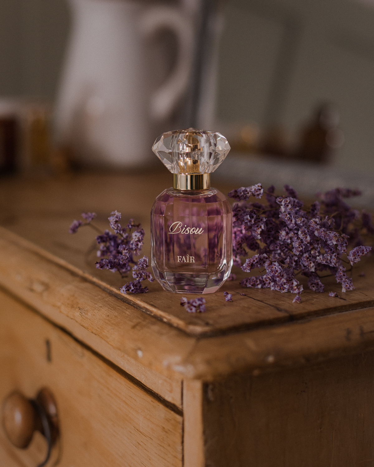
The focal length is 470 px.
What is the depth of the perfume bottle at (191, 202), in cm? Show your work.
Edge pixels: (191, 127), (191, 292)
True size ≈ 12.5 cm
Size in the image = 292 - 127 = 165 px
Distance from the camera = focal length × true size / size in the image = 470 × 12.5 / 165 = 35.6 cm
